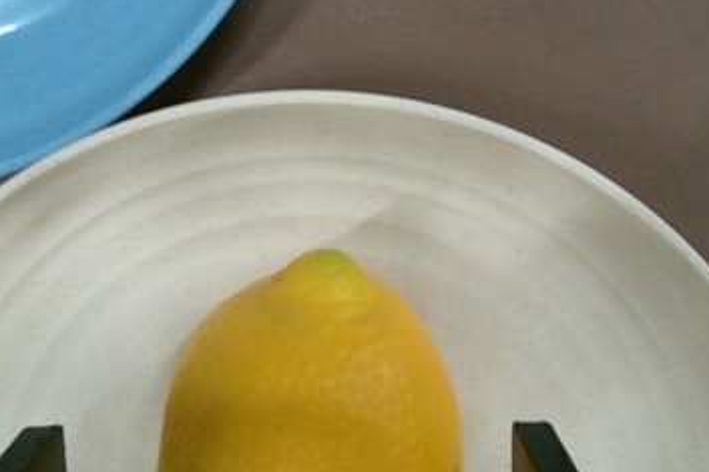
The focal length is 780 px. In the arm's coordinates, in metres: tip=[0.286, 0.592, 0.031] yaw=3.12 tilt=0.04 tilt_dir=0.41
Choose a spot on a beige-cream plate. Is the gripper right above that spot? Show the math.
Beige-cream plate: pixel (597, 274)
Spot straight below the gripper: (289, 438)
Offset right in the image ≈ 0.066 m
Offset up in the image ≈ 0.032 m
Image right, in the arm's axes = (cos(yaw), sin(yaw)) = (cos(3.12), sin(3.12)) = (-1.000, 0.022)
Image up, in the arm's axes = (-sin(yaw), cos(yaw)) = (-0.022, -1.000)
Move = offset right × image right + offset up × image up = 0.066 × (-1.000, 0.022) + 0.032 × (-0.022, -1.000) = (-0.067, -0.031) m
Target = tip + move = (0.286, 0.592) + (-0.067, -0.031) = (0.219, 0.561) m
Distance to move = √((-0.067)² + (-0.031)²) = 0.074 m
Lined up (within 0.02 m)? 0.074 ≥ 0.02, so no
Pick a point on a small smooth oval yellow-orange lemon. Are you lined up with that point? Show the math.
Small smooth oval yellow-orange lemon: pixel (310, 464)
Spot straight below the gripper: (289, 438)
Offset right in the image ≈ 0.007 m
Offset up in the image ≈ 0.011 m, ignoring height (the point only appears below the landing spot because of the viewpoint)
Image right, in the arm's axes = (cos(yaw), sin(yaw)) = (cos(3.12), sin(3.12)) = (-1.000, 0.022)
Image up, in the arm's axes = (-sin(yaw), cos(yaw)) = (-0.022, -1.000)
Move = offset right × image right + offset up × image up = 0.007 × (-1.000, 0.022) + 0.011 × (-0.022, -1.000) = (-0.007, -0.011) m
Target = tip + move = (0.286, 0.592) + (-0.007, -0.011) = (0.279, 0.581) m
Distance to move = √((-0.007)² + (-0.011)²) = 0.013 m
Lined up (within 0.02 m)? 0.013 < 0.02, so yes
